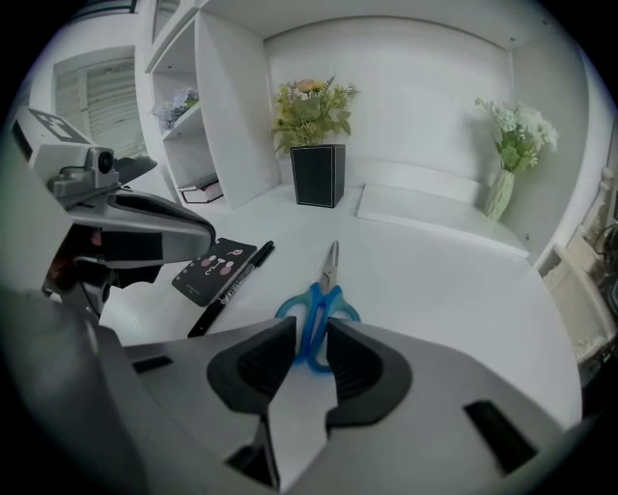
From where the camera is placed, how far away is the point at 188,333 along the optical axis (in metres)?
0.105

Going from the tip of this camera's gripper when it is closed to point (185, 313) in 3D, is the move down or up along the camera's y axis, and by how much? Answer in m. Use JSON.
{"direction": "down", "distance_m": 0.018}

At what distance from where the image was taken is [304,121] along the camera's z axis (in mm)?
277

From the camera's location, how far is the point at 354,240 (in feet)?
0.676

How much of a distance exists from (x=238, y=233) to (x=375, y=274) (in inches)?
8.87

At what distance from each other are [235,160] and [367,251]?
35.6 centimetres

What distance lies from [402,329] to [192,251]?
7.01 inches

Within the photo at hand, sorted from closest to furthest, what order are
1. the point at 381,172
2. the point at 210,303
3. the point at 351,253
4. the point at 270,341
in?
the point at 270,341 → the point at 210,303 → the point at 351,253 → the point at 381,172

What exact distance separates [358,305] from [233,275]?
0.457ft

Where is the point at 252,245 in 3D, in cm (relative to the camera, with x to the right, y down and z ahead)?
(-8.5, -0.3, 19.7)

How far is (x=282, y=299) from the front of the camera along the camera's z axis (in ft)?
0.456

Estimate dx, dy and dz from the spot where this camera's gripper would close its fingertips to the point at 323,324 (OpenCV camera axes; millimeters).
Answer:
(17, 15, 14)

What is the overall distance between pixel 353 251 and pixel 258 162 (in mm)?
369

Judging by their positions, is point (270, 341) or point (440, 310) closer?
point (270, 341)

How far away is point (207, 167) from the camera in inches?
17.46

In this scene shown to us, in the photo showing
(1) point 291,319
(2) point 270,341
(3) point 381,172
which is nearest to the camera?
(2) point 270,341

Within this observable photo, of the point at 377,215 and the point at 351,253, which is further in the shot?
the point at 377,215

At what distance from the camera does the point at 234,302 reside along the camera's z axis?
13.7 cm

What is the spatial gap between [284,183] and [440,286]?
504mm

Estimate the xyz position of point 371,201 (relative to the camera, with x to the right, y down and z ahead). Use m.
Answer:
(0.119, -0.093, 0.277)

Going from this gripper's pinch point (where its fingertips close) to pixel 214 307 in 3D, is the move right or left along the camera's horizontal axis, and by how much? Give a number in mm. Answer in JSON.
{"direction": "left", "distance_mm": 89}

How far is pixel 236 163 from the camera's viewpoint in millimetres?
303

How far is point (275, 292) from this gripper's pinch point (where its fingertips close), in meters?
0.051

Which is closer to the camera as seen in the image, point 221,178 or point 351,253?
point 351,253

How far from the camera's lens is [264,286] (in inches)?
5.98

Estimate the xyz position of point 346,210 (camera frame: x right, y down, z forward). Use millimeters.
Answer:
(67, -74, 283)

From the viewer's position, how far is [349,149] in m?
0.359
